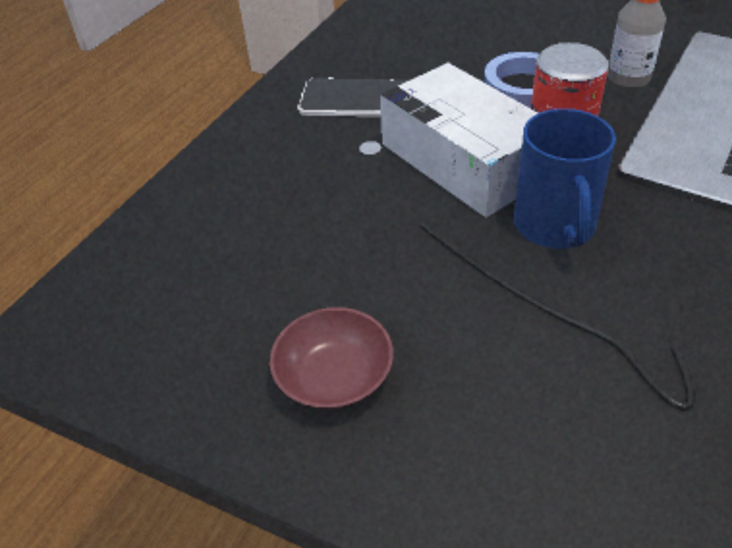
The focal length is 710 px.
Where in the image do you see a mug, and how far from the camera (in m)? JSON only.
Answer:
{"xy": [563, 180], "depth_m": 0.629}

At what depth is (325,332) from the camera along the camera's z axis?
62.0 centimetres

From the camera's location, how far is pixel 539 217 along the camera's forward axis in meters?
0.670

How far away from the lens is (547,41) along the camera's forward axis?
3.181 ft

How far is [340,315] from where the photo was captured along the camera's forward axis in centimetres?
61.7

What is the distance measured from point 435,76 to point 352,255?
24.4cm

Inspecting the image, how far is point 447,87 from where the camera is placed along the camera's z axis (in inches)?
30.48

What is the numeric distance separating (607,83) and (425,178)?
30.1cm

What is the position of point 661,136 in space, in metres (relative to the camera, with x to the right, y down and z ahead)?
(0.335, -0.156, 0.786)

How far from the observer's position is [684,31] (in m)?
0.970

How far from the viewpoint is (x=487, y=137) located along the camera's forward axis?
2.316 ft

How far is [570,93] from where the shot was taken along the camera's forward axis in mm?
715

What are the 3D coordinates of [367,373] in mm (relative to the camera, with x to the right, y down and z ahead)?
(2, 82, 595)

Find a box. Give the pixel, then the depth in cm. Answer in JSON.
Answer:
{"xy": [458, 136], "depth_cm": 71.1}
